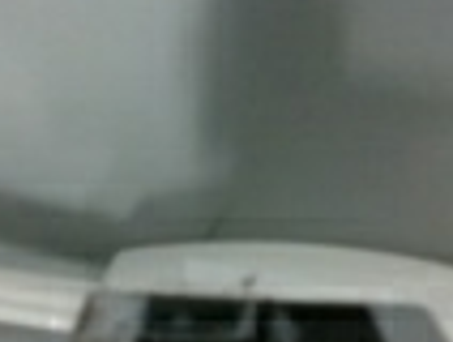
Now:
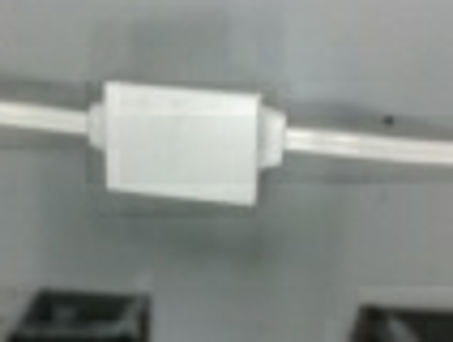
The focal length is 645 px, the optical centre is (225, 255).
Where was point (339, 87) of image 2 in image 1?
out of view
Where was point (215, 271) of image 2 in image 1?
out of view
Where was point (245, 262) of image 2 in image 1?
out of view
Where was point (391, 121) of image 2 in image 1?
out of view
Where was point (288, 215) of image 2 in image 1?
out of view
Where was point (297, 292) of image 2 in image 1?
out of view
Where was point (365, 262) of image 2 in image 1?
out of view
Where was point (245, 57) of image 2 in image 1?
out of view
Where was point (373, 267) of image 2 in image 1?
out of view
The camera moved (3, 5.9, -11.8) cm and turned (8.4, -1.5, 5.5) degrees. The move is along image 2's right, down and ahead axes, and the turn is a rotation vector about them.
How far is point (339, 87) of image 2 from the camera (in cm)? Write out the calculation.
Same point in image 1: out of view, so can't triangulate
Depth ≈ 19.8 cm
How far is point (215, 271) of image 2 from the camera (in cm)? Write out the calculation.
Same point in image 1: out of view, so can't triangulate
Depth ≈ 22.1 cm
